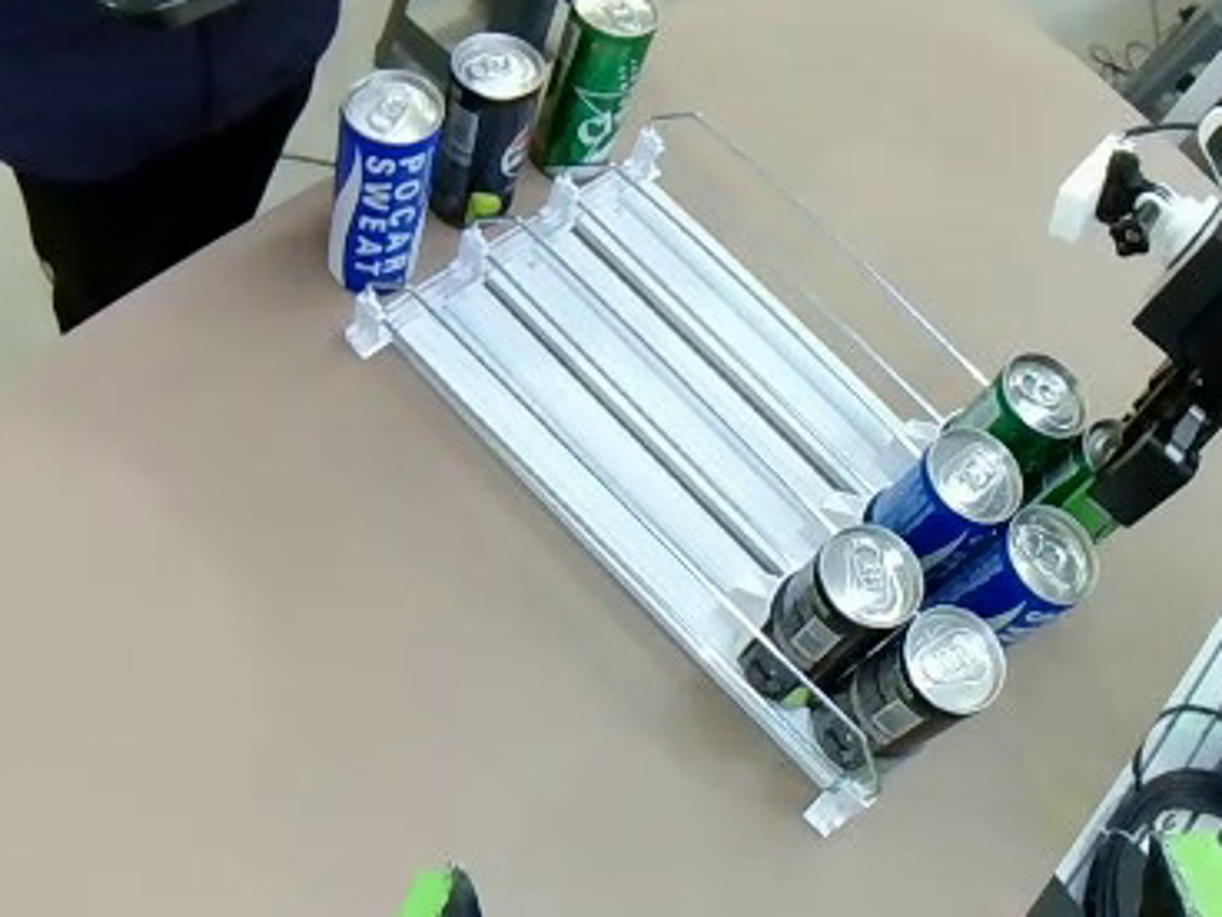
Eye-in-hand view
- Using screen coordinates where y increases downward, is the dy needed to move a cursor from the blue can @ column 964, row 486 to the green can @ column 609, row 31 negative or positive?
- negative
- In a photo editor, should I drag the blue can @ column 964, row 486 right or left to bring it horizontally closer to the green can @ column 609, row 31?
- left
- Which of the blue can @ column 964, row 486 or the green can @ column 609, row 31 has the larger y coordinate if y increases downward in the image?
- the blue can
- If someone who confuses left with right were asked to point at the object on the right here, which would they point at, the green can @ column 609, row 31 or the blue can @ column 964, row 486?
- the green can
